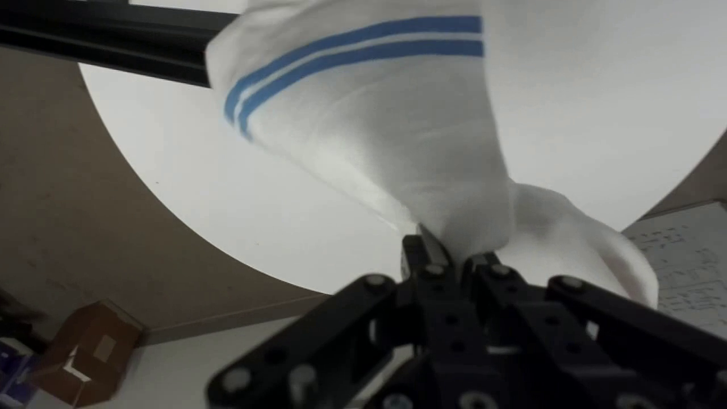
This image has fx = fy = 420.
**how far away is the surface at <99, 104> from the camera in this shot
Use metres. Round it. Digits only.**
0.62

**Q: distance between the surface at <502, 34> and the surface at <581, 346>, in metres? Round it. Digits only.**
0.50

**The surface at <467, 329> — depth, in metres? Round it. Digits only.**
0.10

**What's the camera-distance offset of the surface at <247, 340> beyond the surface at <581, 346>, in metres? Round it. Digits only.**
1.99

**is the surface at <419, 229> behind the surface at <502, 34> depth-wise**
no

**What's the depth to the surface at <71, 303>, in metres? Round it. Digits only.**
2.16

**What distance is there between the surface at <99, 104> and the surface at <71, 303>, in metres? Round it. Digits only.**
2.02

